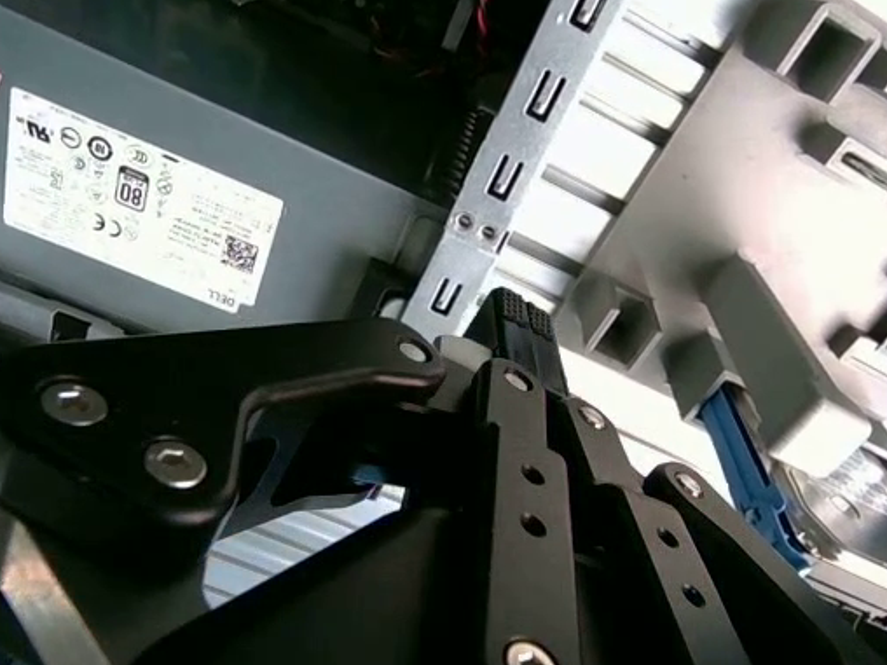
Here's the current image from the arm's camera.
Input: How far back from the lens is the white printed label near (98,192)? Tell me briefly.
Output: Around 200mm.
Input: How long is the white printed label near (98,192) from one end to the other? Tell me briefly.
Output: Somewhere around 77mm.
